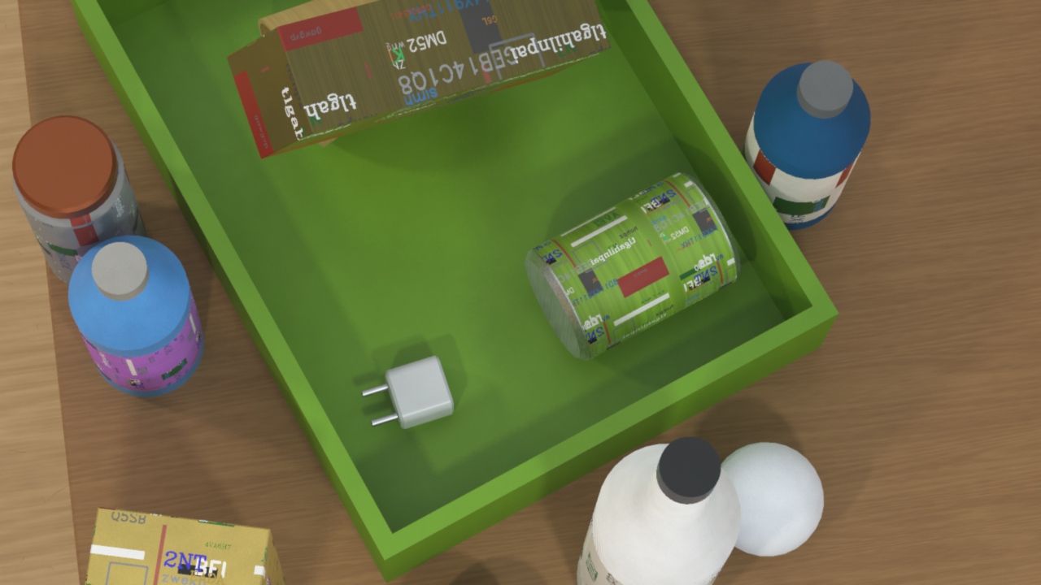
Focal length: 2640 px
What depth would a depth sensor at the camera report for the bottle @ (137, 315), in feet? Digits only.
4.8
In this picture, how far from the camera is point (841, 467), in feet? Digits only.
5.2
Find the distance between the can @ (633, 266) and the jar @ (73, 190). Use feet. Digits only.
1.1
how far point (40, 197) from the bottle @ (137, 315)
Use feet. Digits only.
0.3
Give me the range from the camera to the jar @ (73, 190). Use feet. Digits only.
4.8
depth from camera for the can @ (633, 266)
Use feet. Digits only.
5.0
distance from camera to point (435, 356), in feet? Digits only.
5.1
At what distance from the camera does point (818, 477) appear, in feet? Digits only.
5.0
